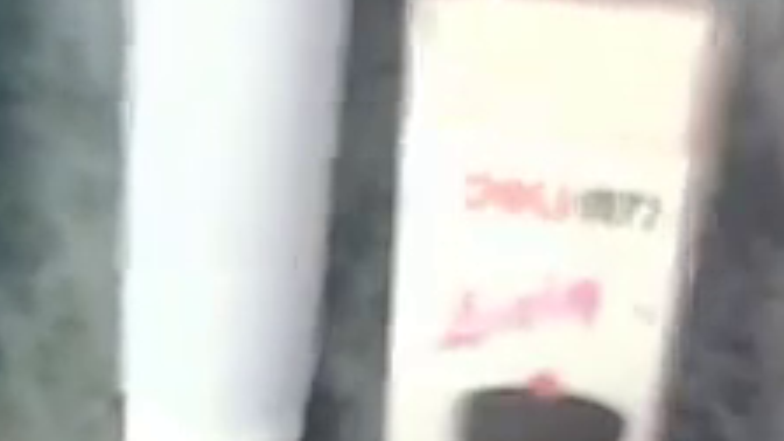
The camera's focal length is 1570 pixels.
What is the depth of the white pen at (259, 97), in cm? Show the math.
Actual size ≈ 1.2 cm
Edges: (128, 89), (341, 102)
Size in pixels = √((341 - 128)² + (102 - 89)²) = 213 px
Depth = focal length × actual size / size in pixels = 1570 × 1.2 / 213 = 8.8 cm
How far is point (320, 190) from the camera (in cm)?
9.5
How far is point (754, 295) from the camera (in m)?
0.103
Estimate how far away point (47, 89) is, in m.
0.099
